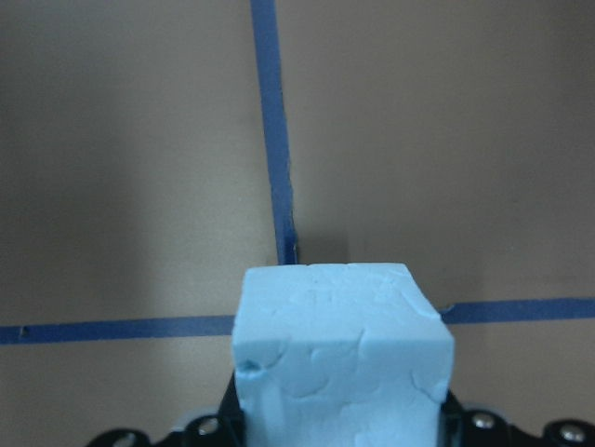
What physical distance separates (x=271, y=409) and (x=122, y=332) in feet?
0.402

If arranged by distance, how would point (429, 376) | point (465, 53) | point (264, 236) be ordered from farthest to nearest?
point (264, 236) → point (465, 53) → point (429, 376)

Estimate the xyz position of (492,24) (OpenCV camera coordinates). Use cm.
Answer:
(7.5, -7.7, 16.7)

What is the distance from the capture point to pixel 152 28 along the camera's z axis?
0.183 metres

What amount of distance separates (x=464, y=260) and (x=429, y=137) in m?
0.055

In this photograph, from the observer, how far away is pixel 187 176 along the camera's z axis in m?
0.193

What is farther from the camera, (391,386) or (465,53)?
(465,53)

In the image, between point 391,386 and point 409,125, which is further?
point 409,125

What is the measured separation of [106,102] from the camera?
191 mm

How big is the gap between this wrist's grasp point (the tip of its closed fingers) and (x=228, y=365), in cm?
6.8

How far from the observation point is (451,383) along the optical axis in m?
0.197

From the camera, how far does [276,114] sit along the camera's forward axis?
0.183 metres

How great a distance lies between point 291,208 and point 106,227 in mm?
88

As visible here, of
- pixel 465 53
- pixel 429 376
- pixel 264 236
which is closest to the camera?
pixel 429 376

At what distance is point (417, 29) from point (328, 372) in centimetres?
13.5

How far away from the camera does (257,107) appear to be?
0.184 m

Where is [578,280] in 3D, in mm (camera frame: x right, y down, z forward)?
(118, 24, 182)

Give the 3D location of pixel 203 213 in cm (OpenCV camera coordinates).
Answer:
(-4.4, -0.4, 19.6)

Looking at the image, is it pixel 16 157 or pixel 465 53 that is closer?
pixel 465 53

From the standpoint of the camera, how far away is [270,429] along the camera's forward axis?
0.393ft

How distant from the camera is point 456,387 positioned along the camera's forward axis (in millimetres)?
197

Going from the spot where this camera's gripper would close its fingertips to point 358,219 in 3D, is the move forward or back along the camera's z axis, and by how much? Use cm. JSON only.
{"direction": "forward", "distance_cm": 2.8}

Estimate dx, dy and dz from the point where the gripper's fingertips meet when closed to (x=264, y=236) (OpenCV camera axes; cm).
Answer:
(-2.7, -5.2, 3.4)

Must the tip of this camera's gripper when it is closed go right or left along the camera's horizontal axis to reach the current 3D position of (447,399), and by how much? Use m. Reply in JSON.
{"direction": "right", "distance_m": 0.029}

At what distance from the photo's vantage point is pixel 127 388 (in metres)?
0.218

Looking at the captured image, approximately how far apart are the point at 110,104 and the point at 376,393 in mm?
162

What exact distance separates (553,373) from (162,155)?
19.9 cm
